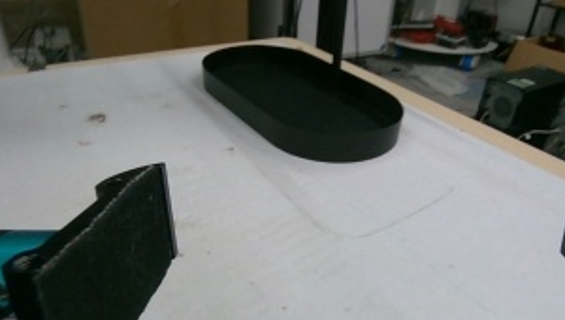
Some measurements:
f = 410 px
Query: farther from camera: the surface at [503, 200] or the surface at [215, 4]?
Result: The surface at [215, 4].
Query: Could you estimate how far the surface at [379, 31] is from the camera, in m?
Result: About 2.63 m.
Query: Check: the surface at [403, 64] nearer than 2 m to camera? (Y/N)
Result: N.
Query: Range to the surface at [21, 206], in m?
Result: About 0.32 m.
Query: how far away is the surface at [194, 17] from the camera in this shot
Give it in m.
Result: About 1.82 m.
